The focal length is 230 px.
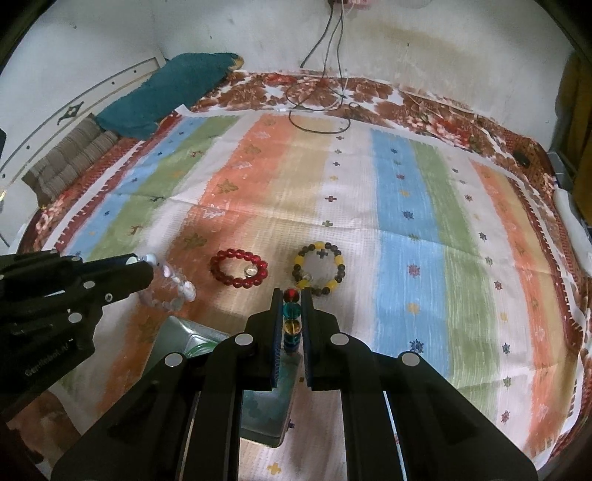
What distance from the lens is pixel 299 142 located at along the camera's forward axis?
50.1 cm

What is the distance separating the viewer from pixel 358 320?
257mm

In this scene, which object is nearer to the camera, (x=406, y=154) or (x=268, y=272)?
(x=268, y=272)

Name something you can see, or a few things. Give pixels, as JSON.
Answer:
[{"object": "glass box", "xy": [185, 335]}, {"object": "multicolour bead bracelet", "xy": [291, 315]}, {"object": "yellow-and-dark bracelet", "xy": [319, 269]}, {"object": "red bracelet", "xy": [239, 274]}]

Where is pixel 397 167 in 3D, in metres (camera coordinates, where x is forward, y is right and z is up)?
(0.459, 0.232, 0.170)

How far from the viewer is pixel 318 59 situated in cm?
72.1

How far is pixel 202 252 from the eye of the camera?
0.315 metres

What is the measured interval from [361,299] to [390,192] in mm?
233

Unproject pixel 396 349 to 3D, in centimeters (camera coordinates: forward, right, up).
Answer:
(23.2, 12.1, -12.9)

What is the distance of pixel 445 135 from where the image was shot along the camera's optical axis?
1.952ft

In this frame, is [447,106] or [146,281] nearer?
[146,281]

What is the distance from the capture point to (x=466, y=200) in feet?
1.337

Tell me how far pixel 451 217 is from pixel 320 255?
0.285m

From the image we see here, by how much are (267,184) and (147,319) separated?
0.303 meters

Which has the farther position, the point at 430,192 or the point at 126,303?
the point at 430,192

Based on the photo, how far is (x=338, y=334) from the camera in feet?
0.263

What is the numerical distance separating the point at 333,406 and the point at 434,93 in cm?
107.9

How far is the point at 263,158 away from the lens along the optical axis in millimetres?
458
